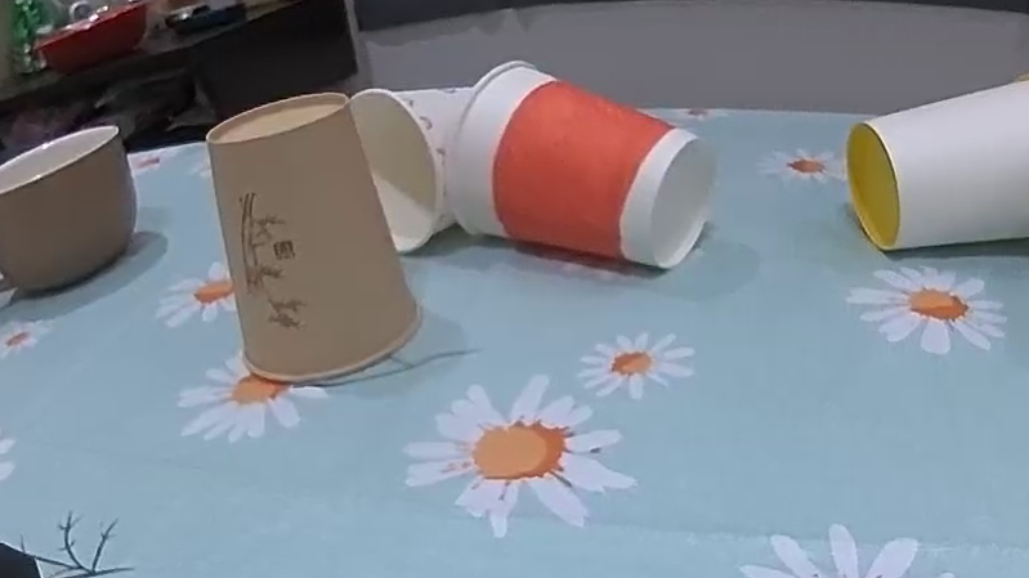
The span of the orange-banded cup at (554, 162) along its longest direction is 105 millimeters.
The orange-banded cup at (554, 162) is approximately 61 millimeters in width.
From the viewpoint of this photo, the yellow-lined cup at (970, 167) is 264 millimeters away.
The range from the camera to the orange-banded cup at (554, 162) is 287 millimeters.
